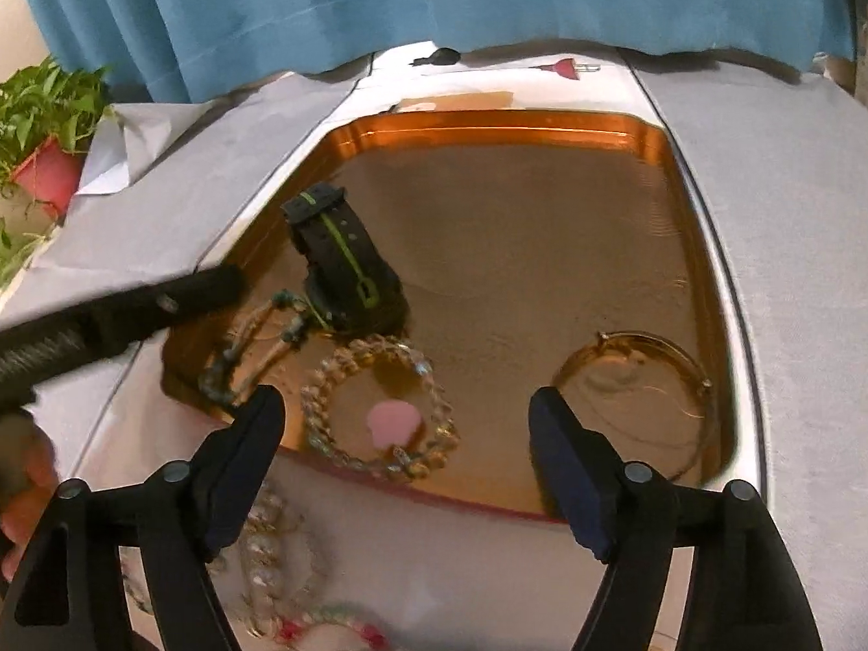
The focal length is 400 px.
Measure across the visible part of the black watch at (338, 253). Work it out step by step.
Physical span ≈ 6.6 cm
Edge pixels: (311, 186), (372, 335)
Span in the image = sqrt((372 - 311)^2 + (335 - 186)^2) = 161 px
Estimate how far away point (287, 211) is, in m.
0.14
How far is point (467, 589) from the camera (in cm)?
9.4
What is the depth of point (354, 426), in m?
0.14
